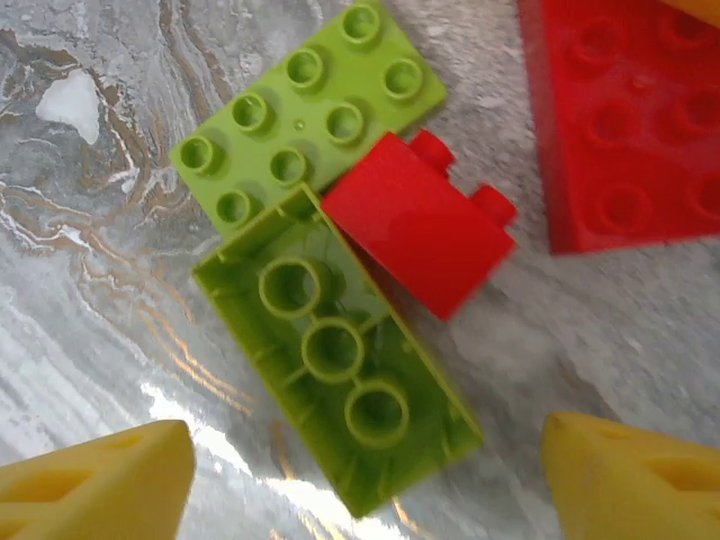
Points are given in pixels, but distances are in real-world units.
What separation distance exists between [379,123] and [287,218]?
3.1 centimetres

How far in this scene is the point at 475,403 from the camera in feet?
0.354

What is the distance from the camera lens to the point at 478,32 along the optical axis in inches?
4.24

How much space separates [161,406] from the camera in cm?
12.0

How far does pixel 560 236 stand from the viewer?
96 mm

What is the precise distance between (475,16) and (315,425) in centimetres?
10.4

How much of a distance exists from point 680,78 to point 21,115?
16.5 cm

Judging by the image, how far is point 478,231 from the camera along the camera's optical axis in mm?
79

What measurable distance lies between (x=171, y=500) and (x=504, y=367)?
7.8 centimetres

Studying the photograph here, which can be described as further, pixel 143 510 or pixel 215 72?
pixel 215 72

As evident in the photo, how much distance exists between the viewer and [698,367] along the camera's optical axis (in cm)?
10.1

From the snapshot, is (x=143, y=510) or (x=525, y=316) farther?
(x=525, y=316)

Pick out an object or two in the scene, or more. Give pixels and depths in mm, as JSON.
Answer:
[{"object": "upturned lime lego", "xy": [338, 360], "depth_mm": 97}]

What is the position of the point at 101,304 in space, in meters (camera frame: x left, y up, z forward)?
(0.073, -0.009, 0.122)

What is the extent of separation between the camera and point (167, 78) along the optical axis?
12.0 centimetres

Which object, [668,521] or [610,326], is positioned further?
[610,326]

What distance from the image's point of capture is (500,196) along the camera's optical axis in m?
0.083

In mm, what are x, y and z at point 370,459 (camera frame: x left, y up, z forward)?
(-2, -42, 97)
